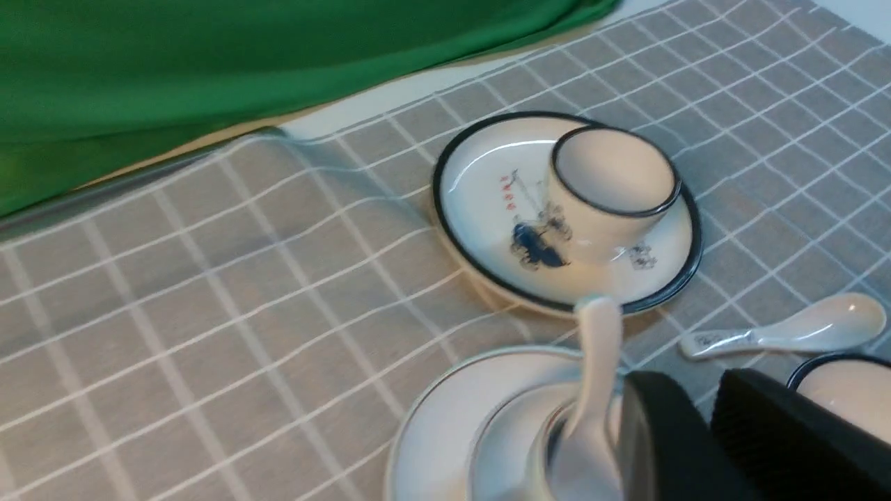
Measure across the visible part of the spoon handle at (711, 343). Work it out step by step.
Actual size ≈ 5.1 cm
Edge pixels: (680, 347), (757, 338)
Size in the image = √((757 − 680)² + (347 − 338)²) = 78 px
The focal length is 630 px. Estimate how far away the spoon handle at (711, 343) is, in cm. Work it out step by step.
Distance from the camera = focal length × actual size ÷ size in the image = 630 × 5.1 ÷ 78 = 41.2 cm
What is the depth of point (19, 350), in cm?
34.9
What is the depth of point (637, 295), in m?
0.41
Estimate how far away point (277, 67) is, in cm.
45.2
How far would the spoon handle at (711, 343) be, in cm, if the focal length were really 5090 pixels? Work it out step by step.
Distance from the camera = focal length × actual size ÷ size in the image = 5090 × 5.1 ÷ 78 = 332.8 cm
